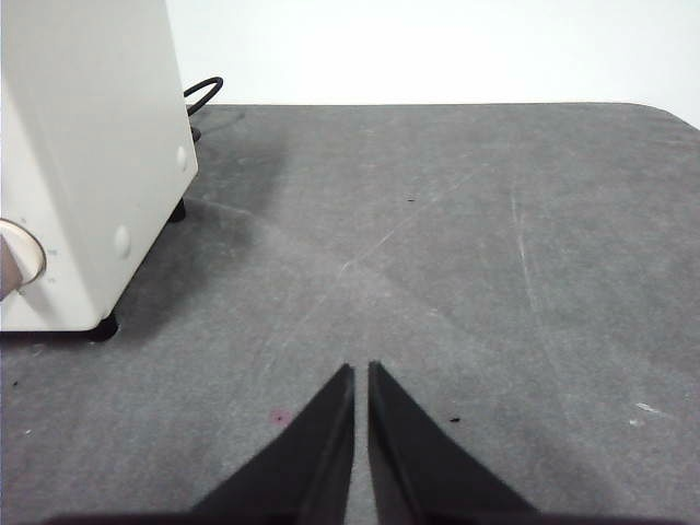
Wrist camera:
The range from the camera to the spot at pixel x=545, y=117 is 0.652 meters.
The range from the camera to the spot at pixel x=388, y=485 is 0.089 meters.
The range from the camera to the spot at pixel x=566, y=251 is 0.384 meters.
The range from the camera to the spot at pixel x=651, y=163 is 0.529 meters.
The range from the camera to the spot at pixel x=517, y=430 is 0.248 meters.
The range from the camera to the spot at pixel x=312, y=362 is 0.285 meters.
